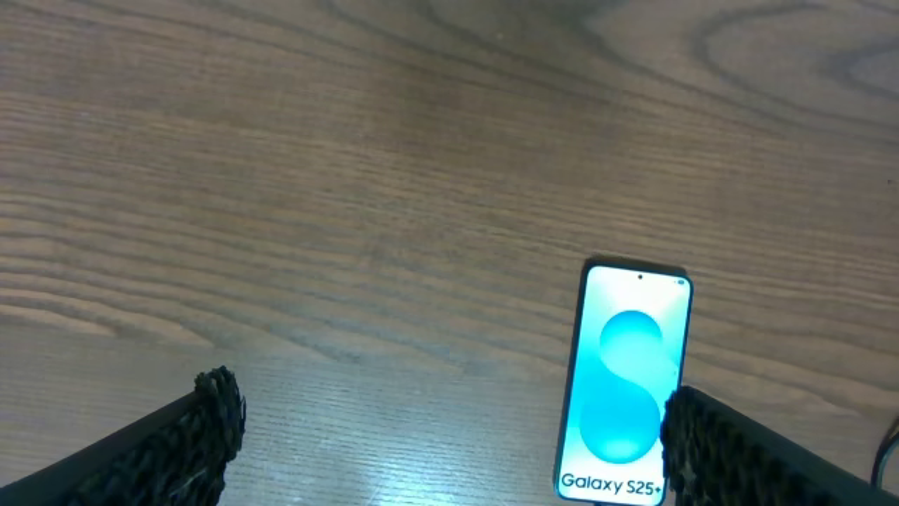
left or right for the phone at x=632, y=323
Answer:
right
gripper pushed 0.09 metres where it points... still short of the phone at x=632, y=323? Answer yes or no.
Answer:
yes
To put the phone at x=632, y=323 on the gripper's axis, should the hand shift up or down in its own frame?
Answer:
down
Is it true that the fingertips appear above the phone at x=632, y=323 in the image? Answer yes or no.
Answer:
no
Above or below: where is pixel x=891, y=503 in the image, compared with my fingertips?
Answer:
below
